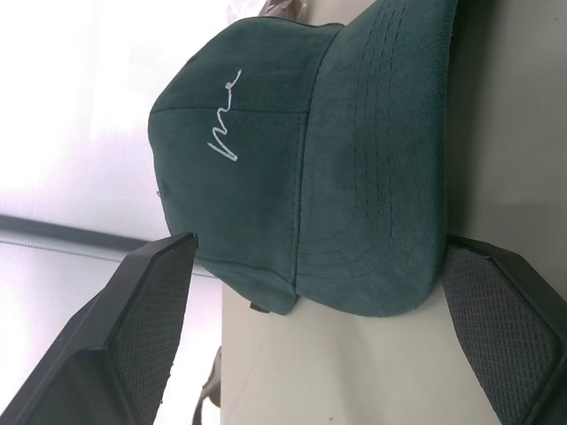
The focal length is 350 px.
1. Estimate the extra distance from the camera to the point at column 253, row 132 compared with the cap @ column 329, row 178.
About 3.2 centimeters.
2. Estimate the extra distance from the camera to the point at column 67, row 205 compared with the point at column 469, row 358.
About 71.9 centimeters.
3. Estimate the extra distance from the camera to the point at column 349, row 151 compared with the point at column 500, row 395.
About 5.0 centimeters.
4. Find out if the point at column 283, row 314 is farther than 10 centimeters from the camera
Yes.
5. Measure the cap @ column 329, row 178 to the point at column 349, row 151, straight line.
About 1.6 centimeters.
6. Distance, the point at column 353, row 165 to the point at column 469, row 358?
About 6.6 centimeters.
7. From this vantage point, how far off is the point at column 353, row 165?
About 11.9 centimeters.
